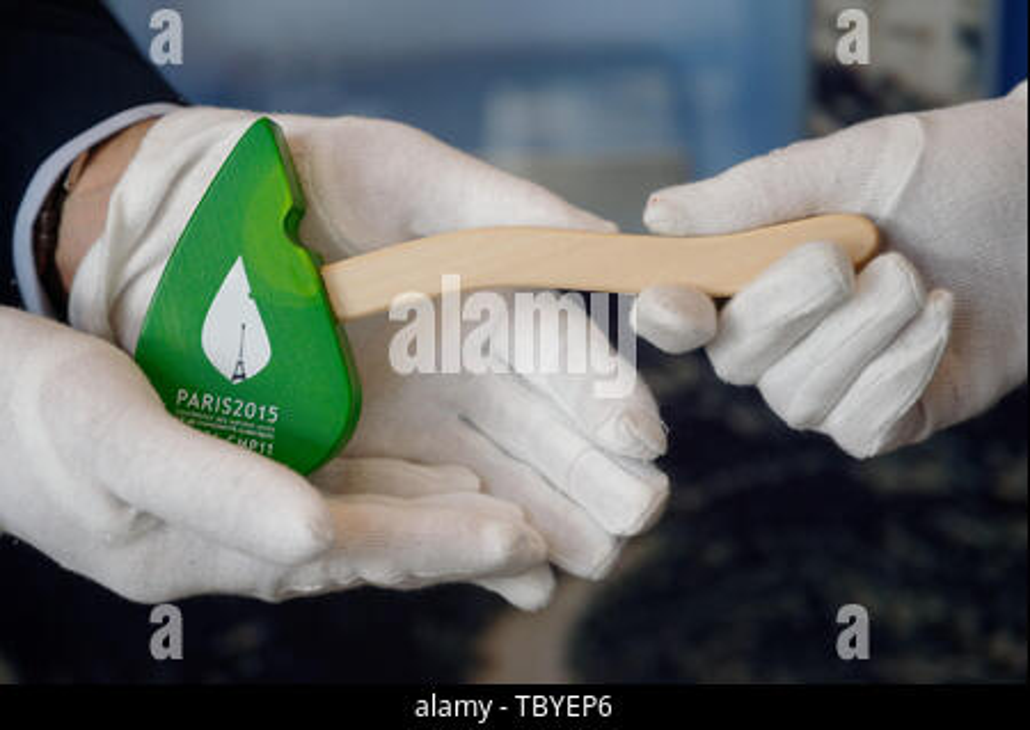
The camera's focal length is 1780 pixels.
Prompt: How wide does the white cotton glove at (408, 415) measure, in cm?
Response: 12.3 cm

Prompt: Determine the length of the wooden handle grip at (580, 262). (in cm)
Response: 16.8 cm

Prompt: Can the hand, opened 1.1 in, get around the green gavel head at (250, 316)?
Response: no

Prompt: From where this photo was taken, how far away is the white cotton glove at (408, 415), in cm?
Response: 61.3 cm

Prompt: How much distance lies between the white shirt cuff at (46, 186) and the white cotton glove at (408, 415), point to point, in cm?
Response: 14.9 cm

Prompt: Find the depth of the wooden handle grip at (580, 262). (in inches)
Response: 21.3 in

